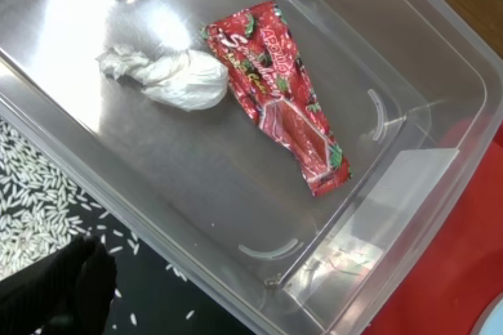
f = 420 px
gripper lateral delta to the white tissue	7.7 cm to the left
the white tissue forward offset from fingertips along the gripper's axis	15.7 cm
